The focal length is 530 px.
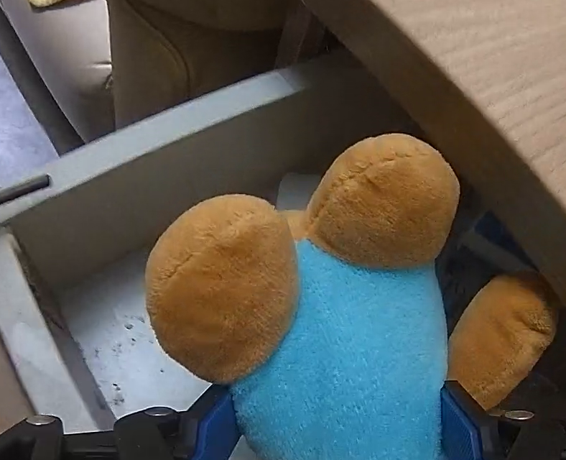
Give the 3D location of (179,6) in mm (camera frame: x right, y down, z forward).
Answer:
(-55, -115, 258)

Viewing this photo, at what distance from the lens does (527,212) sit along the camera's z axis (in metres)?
0.141

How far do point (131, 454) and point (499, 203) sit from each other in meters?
0.121

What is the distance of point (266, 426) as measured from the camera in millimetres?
119

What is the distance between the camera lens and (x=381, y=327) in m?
0.126

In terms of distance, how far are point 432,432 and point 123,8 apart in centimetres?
29.9

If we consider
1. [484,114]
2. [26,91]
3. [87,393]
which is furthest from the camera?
[26,91]

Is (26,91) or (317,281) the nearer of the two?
(317,281)

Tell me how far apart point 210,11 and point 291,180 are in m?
0.093

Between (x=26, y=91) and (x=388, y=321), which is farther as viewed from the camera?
(x=26, y=91)

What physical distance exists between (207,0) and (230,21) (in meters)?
0.015

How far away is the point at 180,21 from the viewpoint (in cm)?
27.8

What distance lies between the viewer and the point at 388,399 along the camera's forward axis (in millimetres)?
119

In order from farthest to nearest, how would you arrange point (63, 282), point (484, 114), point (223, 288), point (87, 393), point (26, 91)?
point (26, 91)
point (63, 282)
point (87, 393)
point (484, 114)
point (223, 288)

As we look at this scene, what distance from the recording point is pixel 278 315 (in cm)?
12.2

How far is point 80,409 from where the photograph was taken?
0.149m

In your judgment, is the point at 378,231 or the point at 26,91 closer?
the point at 378,231

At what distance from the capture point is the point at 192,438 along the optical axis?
0.096m

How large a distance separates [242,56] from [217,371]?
0.668 ft

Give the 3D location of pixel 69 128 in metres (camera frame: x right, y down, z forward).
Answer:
(-0.341, -0.162, 0.797)

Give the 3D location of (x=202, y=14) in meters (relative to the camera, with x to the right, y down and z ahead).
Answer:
(-0.042, -0.108, 0.254)

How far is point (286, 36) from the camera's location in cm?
24.1

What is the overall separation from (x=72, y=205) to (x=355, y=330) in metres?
0.117
